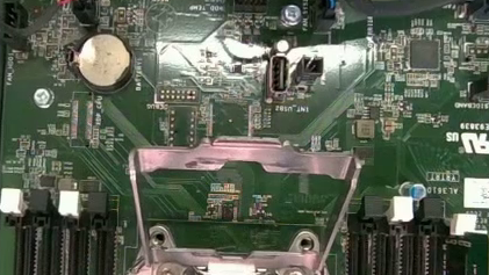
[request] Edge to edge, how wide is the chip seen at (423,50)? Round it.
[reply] Best guess: 1 cm.
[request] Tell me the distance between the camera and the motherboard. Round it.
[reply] Depth: 16 cm.
